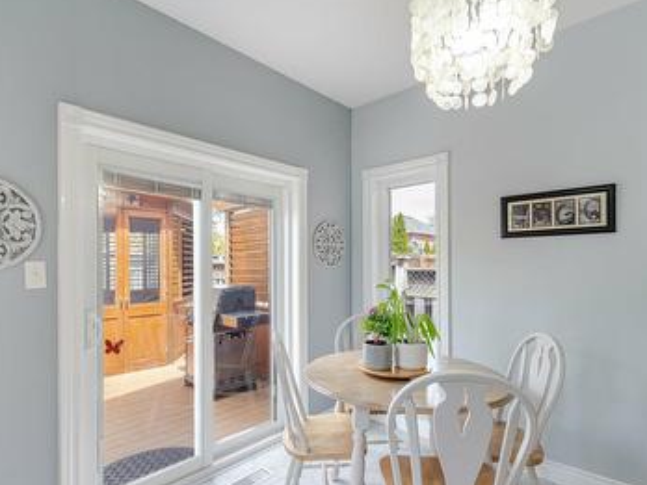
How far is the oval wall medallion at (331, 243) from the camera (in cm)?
310.7
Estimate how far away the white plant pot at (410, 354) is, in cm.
178.2
